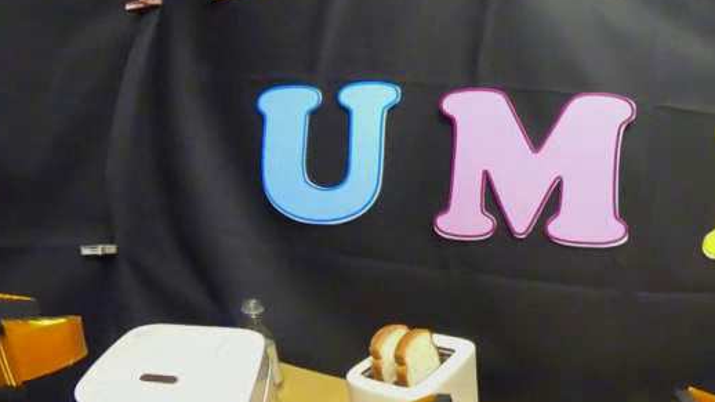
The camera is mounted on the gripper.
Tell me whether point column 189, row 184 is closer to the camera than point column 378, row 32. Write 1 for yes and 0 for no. 0
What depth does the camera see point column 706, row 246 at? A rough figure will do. 24 inches.
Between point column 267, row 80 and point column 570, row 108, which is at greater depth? Point column 267, row 80.
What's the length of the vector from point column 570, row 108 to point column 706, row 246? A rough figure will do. 15 inches.
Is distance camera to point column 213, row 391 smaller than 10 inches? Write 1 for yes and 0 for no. 0
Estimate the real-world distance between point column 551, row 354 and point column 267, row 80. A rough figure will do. 35 inches.
